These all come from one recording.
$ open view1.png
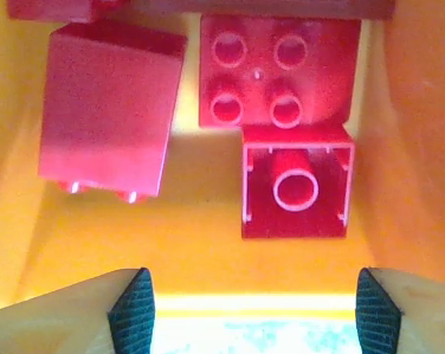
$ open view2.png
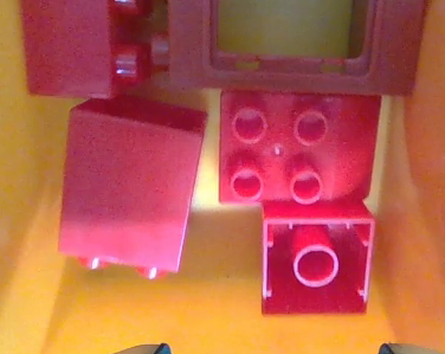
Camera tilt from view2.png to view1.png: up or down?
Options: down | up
down
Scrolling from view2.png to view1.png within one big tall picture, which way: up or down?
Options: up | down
down
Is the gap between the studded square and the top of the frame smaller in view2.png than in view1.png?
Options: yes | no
no
